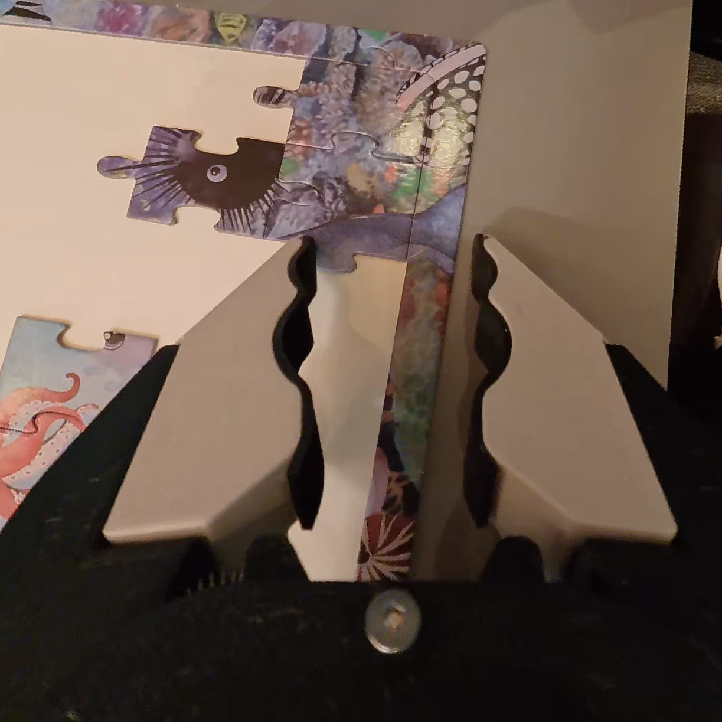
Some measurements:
The actual distance between the spot at (273,49) and the spot at (649,185) is close to 14 centimeters.
In the comparison between the spot at (144,232) and the spot at (225,555), the closer to the camera is the spot at (225,555).
Measured from the camera, the spot at (116,202) sits behind the spot at (12,546) by 9 centimeters.
Straight-line distance, the spot at (116,202) to the spot at (225,555): 14 centimeters.
